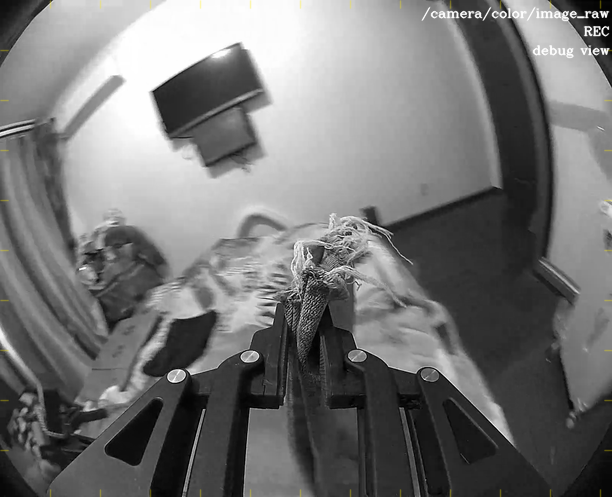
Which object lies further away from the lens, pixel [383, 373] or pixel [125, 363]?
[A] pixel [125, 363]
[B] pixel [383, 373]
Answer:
A
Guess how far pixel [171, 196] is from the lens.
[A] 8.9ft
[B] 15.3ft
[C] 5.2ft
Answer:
C
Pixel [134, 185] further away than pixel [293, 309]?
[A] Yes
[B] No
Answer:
A
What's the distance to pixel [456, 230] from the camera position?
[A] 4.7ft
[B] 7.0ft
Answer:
A
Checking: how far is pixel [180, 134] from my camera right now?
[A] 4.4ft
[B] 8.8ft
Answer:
A
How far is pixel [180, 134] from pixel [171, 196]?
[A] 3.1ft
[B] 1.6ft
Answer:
B
